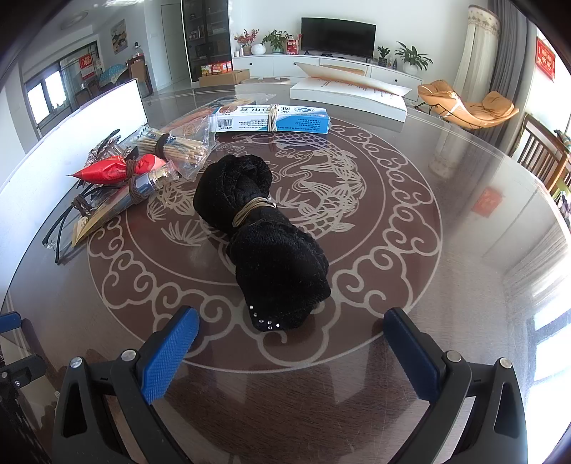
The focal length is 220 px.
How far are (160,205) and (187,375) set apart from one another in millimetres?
141

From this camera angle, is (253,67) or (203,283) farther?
(253,67)

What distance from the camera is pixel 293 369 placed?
97mm

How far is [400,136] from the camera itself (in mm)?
246

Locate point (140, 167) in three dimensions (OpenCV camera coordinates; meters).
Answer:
(-0.145, -0.074, 0.167)

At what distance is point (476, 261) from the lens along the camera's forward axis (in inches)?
5.14

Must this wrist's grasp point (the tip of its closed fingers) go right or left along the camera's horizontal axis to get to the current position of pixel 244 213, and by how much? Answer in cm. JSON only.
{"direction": "left", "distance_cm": 2.3}

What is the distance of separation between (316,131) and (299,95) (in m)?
0.153

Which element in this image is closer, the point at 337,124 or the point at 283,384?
the point at 283,384

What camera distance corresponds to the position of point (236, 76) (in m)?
2.123

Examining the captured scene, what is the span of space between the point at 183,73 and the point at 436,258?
498.4 cm

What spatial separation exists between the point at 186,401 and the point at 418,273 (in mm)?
159

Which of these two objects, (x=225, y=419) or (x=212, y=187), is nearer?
(x=225, y=419)

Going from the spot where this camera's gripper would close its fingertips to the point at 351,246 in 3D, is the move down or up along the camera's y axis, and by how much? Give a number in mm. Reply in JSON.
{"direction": "up", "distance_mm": 35}

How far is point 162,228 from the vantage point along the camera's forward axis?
0.493ft

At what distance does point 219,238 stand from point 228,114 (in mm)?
164

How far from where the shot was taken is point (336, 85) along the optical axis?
318 mm

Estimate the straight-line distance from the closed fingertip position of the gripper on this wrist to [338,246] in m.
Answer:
0.048

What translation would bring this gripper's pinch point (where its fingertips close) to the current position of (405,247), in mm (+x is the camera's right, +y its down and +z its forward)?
(80, -34, 10)

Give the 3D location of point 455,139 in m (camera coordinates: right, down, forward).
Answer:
(0.296, -0.186, 0.274)

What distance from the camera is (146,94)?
2849mm

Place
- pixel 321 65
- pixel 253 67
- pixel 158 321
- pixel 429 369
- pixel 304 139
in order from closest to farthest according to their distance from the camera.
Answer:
pixel 429 369
pixel 158 321
pixel 304 139
pixel 321 65
pixel 253 67

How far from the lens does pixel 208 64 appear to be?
2124mm

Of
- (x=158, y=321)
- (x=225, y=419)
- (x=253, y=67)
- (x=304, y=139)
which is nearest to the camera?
(x=225, y=419)

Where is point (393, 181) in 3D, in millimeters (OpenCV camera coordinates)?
(97, -59, 183)

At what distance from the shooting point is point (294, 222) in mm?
152

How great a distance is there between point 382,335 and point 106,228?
0.236m
